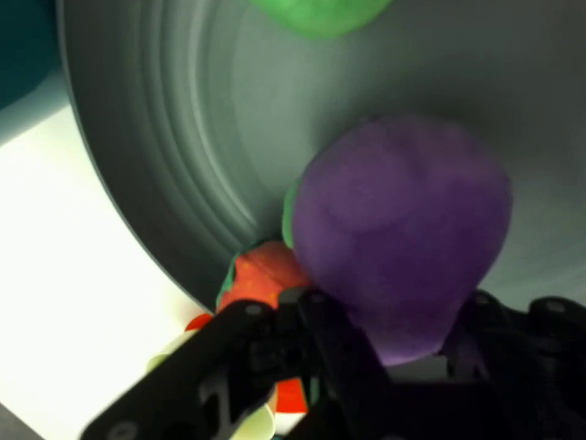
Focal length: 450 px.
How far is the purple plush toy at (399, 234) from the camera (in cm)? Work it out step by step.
True size ≈ 5.8 cm
Edge pixels: (329, 293), (492, 157)
Size in pixels = √((492 − 329)² + (293 − 157)²) = 212 px
Depth = focal length × true size ÷ size in pixels = 450 × 5.8 ÷ 212 = 12.3 cm
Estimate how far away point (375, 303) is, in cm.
12.5
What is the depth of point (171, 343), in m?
0.247
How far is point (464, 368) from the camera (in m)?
0.106
